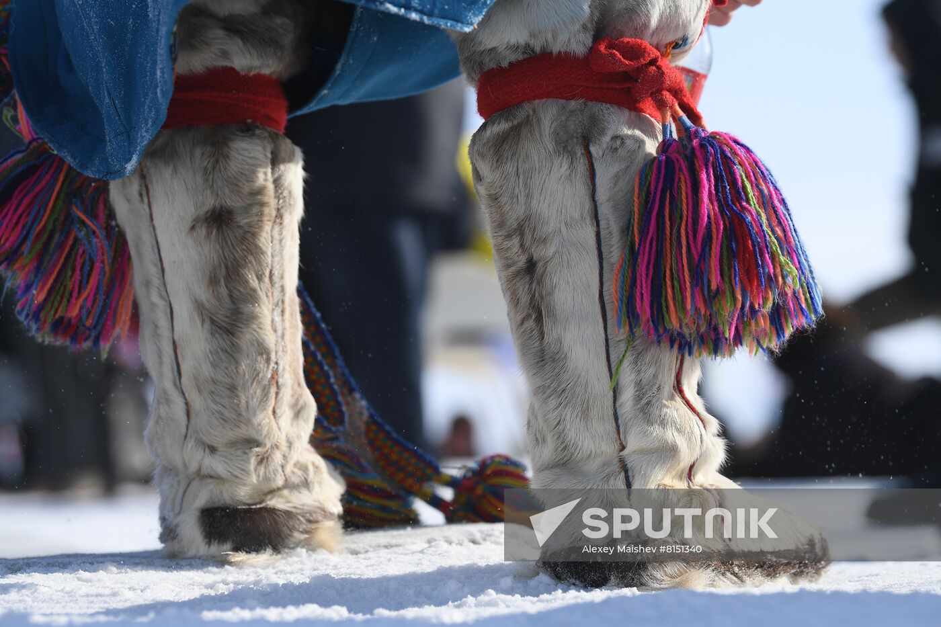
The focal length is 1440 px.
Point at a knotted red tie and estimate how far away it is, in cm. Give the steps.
Position in the image: (592, 80)
Edge pixels: (477, 84), (682, 80)
Span in the image = √((682 - 477)² + (84 - 80)²) = 205 px
Real span ≈ 19.0 cm
Distance = focal length · real span / span in the image = 1440 · 19.0 / 205 = 133.5 cm
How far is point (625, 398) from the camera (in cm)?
129.9
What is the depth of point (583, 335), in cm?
131.3
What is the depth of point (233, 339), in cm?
152.2
